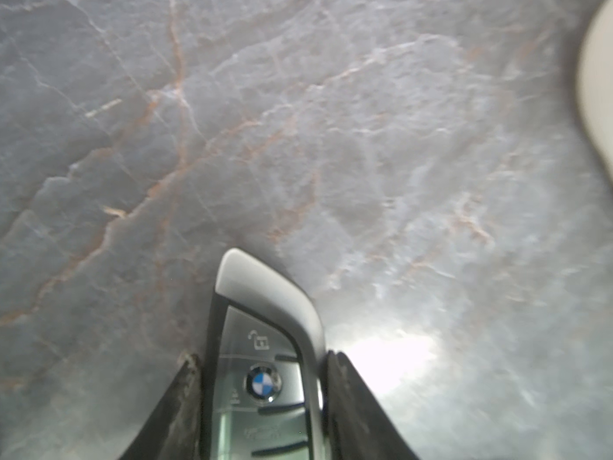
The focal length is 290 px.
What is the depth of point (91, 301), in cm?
9.4
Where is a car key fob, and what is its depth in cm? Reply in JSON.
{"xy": [265, 342], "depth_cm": 8.6}
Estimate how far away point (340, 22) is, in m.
0.102
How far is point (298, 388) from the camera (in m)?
0.085
